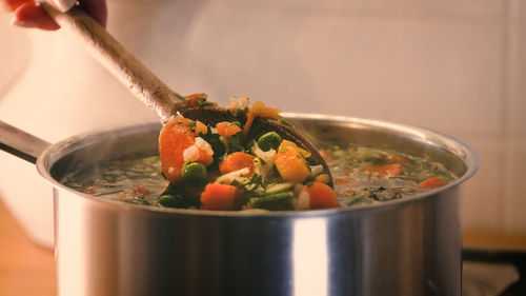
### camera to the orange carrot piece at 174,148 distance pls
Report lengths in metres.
0.421

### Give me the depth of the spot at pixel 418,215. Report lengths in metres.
0.357

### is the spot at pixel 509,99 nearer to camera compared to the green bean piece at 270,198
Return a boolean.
false

